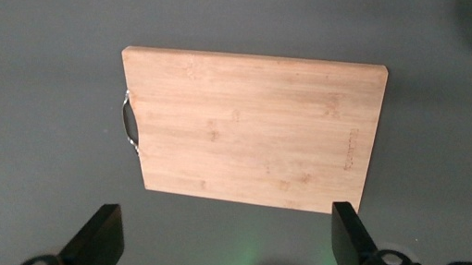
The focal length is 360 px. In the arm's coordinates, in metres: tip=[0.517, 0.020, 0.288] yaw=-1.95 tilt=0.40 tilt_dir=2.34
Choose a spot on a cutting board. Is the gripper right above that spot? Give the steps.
Cutting board: at (263, 130)
Spot straight below the gripper: (284, 34)
Offset right in the picture ~ -0.023 m
Offset up in the picture ~ -0.131 m
Picture right, in the arm's axes = (cos(yaw), sin(yaw)) = (cos(-1.95), sin(-1.95)) = (-0.370, -0.929)
Picture up, in the arm's axes = (-sin(yaw), cos(yaw)) = (0.929, -0.370)
Move = offset right * picture right + offset up * picture up = -0.023 * (-0.370, -0.929) + (-0.131) * (0.929, -0.370) = (-0.113, 0.070) m
Goal = tip + move = (0.517, 0.020) + (-0.113, 0.070) = (0.404, 0.090) m
Distance to move = sqrt((-0.113)**2 + 0.070**2) = 0.133 m
Lined up (within 0.02 m)? 0.133 >= 0.02, so no
